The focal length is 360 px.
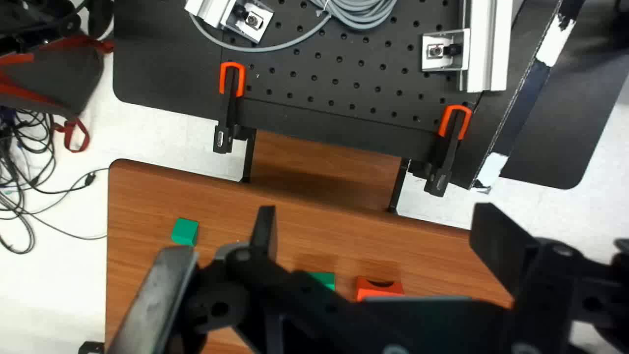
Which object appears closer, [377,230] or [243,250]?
[243,250]

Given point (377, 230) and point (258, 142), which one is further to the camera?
point (258, 142)

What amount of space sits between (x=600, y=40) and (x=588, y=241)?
1.055 meters

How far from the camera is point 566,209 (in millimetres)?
1175

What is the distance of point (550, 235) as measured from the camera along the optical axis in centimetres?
120.7

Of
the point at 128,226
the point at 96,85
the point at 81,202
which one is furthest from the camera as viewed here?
the point at 81,202

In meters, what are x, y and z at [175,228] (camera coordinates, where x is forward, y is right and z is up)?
(0.485, -0.187, -0.068)

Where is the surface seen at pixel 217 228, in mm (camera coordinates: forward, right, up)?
(496, -133, -69)

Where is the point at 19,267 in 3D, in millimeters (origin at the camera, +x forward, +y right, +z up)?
(1454, -1189, -362)

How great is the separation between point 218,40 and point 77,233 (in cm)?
129.7

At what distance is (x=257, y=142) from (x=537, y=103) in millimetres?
413

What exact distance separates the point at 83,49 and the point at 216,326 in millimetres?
1267

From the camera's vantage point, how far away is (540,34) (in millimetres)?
394

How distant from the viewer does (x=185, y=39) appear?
43.0cm

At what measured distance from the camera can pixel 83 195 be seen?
132.5 centimetres

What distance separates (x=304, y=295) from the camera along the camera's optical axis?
89mm

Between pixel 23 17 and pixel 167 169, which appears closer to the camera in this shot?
pixel 23 17

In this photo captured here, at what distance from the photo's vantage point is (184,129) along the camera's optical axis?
3.994ft

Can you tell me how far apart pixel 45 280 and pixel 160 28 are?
1498 mm

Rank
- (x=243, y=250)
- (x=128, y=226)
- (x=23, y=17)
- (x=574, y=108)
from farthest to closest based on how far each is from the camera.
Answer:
1. (x=128, y=226)
2. (x=574, y=108)
3. (x=23, y=17)
4. (x=243, y=250)

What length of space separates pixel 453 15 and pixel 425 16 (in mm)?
30

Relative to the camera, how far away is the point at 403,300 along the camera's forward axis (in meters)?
0.097

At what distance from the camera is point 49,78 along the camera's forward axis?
1.062 metres
